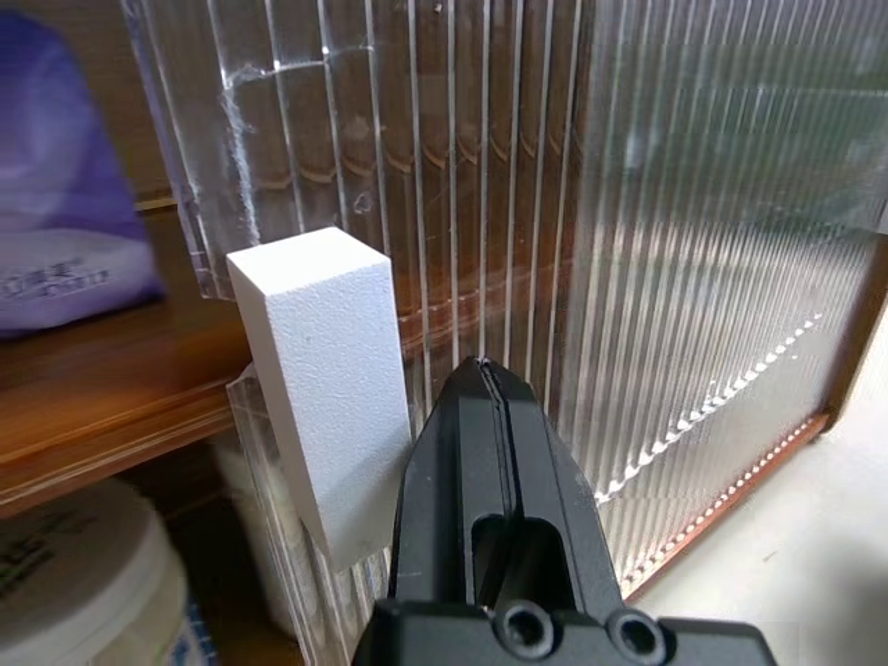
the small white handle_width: 2.3 cm
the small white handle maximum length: 5.5 cm
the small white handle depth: 8.1 cm
